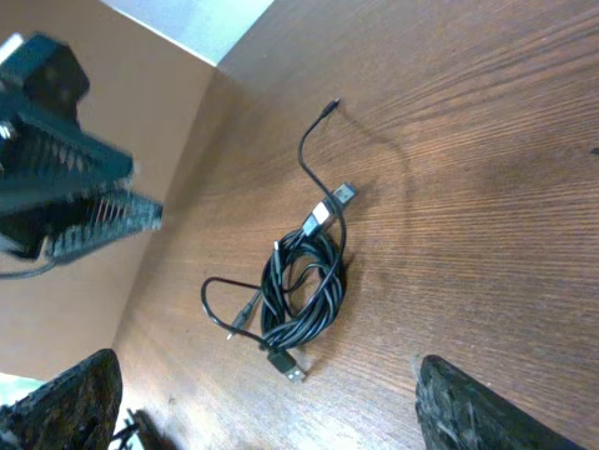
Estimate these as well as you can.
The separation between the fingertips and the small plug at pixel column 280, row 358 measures 22.0 cm.
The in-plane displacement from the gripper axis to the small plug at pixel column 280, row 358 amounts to 0.5 cm right and 14.7 cm down.
